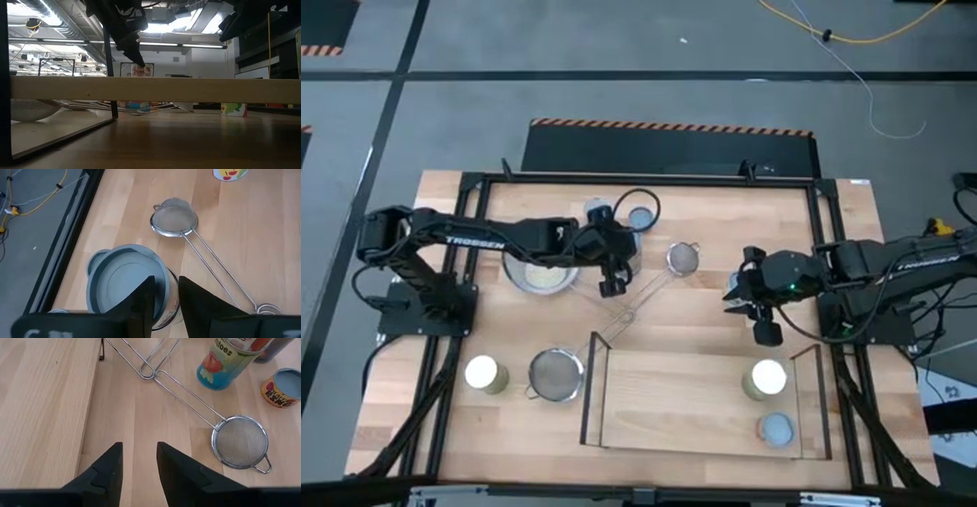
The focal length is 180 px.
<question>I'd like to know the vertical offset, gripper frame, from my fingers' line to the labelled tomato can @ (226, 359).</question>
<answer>48 millimeters up.</answer>
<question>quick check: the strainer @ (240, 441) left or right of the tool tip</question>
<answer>Right.</answer>
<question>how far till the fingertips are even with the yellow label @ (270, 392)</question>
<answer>222 millimeters.</answer>
